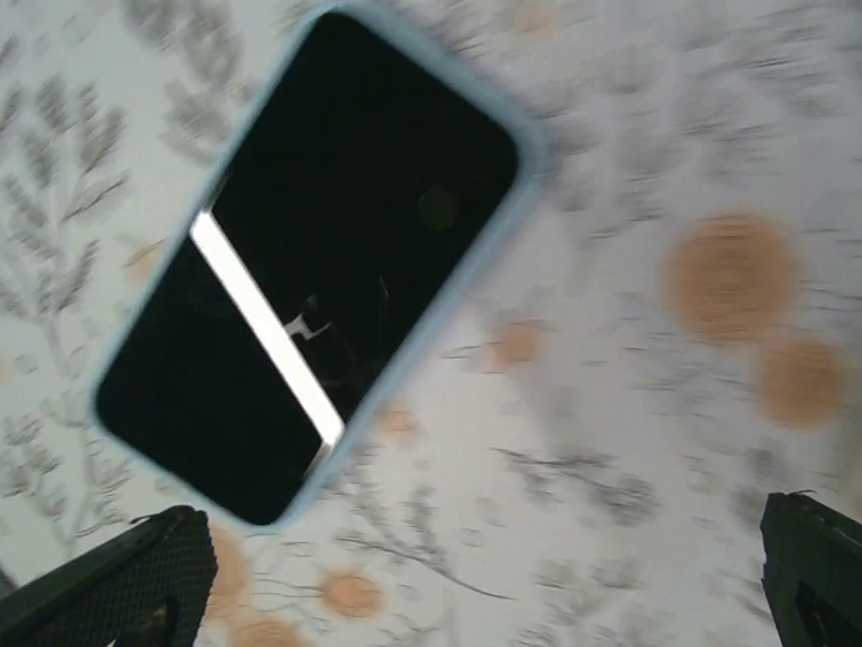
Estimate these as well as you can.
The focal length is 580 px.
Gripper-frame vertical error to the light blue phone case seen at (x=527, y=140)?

1.9 in up

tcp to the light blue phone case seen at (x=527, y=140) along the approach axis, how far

Approx. 4.0 in

